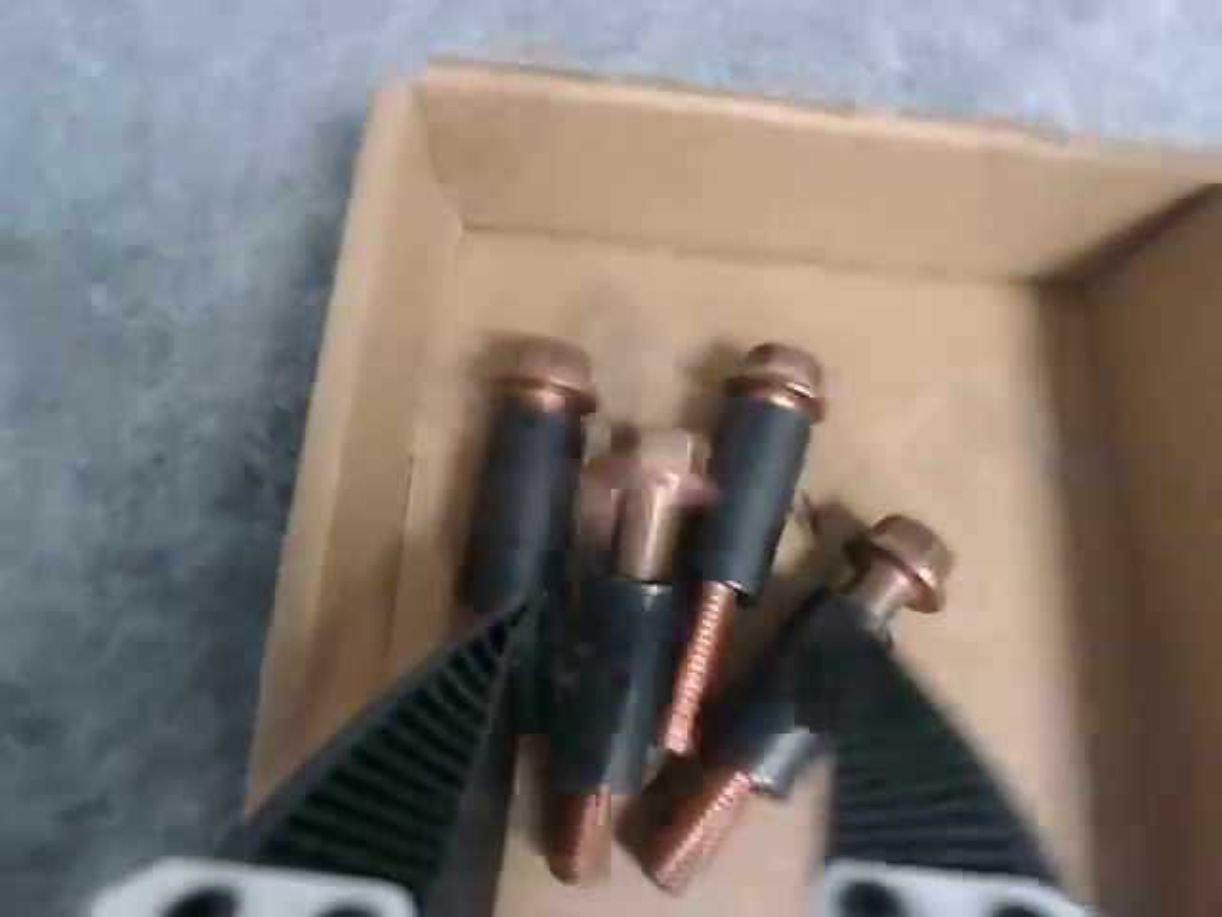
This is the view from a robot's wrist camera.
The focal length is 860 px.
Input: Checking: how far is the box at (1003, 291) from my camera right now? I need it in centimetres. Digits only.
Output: 18.5
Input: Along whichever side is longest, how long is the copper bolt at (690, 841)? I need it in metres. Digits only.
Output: 0.022
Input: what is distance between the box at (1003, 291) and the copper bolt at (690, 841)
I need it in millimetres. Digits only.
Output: 128
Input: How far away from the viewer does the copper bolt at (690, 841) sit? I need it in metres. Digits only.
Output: 0.137
